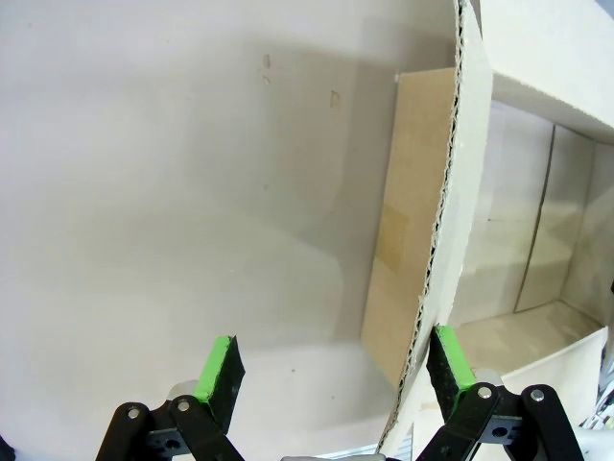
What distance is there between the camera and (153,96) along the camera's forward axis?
206 mm

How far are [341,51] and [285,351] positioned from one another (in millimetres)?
264

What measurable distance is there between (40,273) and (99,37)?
0.184 m

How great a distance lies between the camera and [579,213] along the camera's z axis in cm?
38.7

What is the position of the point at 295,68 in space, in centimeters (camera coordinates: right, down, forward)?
(-1.3, -13.0, 23.0)

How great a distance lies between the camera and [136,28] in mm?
184

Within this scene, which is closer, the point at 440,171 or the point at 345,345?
the point at 440,171

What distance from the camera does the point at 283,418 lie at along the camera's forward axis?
0.349 meters

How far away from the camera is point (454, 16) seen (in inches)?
9.81

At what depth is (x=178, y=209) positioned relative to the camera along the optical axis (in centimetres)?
24.0

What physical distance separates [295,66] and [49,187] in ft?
0.665

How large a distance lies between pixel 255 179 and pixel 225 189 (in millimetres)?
23

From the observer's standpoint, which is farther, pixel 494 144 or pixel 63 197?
pixel 494 144

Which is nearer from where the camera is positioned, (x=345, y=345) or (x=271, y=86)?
(x=271, y=86)

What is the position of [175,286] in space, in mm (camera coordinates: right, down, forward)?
(-110, 31, 259)

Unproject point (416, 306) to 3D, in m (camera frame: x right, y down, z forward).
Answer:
(0.074, 0.043, 0.241)

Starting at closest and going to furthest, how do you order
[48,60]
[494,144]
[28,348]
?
[48,60] < [28,348] < [494,144]

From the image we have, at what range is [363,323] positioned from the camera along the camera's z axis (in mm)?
328

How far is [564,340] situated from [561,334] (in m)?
0.012

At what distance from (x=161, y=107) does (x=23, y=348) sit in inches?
9.78

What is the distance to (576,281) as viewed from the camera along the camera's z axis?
40.5 cm

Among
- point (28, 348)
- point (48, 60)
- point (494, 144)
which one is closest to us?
point (48, 60)

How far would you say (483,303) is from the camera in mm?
370
